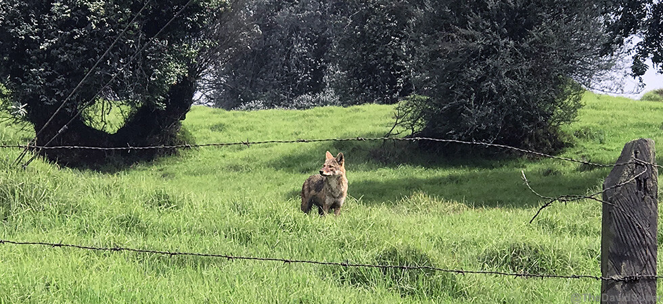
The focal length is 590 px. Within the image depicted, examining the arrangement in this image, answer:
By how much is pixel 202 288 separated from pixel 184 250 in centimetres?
145

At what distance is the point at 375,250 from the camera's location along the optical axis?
6809 millimetres

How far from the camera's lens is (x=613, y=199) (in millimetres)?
3699

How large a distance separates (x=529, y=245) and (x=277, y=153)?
1648cm

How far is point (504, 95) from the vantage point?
1986cm

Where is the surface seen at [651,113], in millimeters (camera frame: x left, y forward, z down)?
(-15772, 29062, -1919)

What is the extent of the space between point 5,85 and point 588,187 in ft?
60.2

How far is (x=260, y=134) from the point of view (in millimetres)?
27766

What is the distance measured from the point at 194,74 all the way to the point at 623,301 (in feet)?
77.5

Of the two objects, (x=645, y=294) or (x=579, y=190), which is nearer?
(x=645, y=294)

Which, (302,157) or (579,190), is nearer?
(579,190)

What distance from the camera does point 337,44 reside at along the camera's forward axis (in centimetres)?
3095

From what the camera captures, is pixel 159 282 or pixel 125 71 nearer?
pixel 159 282

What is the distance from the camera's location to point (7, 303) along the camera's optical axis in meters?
5.07

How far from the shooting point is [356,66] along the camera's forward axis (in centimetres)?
3023

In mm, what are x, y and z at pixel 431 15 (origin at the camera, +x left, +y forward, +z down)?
(-3648, 21531, -5008)

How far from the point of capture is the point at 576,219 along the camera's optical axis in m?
9.80

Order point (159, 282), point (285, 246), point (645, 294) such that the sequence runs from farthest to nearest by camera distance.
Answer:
point (285, 246) → point (159, 282) → point (645, 294)

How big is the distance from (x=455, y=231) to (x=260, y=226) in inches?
114

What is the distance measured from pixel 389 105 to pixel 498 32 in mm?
15007

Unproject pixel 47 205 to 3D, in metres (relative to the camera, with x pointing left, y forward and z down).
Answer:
(3.98, 8.26, 0.75)

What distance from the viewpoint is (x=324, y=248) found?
7137 mm

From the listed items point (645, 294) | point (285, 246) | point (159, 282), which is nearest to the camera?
point (645, 294)
